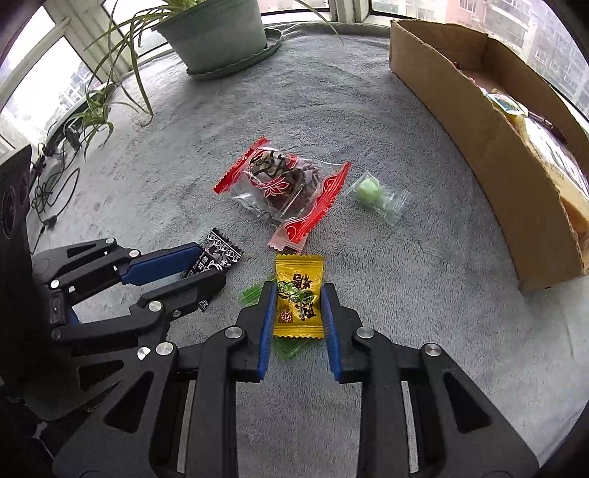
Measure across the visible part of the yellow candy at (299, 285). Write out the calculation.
Real span ~ 4.6 cm
Edges: (298, 338), (300, 255)
Span in pixels = sqrt((300 - 298)**2 + (338 - 255)**2) = 83 px
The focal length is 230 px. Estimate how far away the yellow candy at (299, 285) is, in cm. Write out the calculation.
Distance = focal length * real span / span in pixels = 230 * 4.6 / 83 = 12.7 cm
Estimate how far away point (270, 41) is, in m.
0.25
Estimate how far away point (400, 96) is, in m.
0.17
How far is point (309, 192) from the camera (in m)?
0.12
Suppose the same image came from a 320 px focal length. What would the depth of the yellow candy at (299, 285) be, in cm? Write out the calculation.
Distance = focal length * real span / span in pixels = 320 * 4.6 / 83 = 17.7 cm
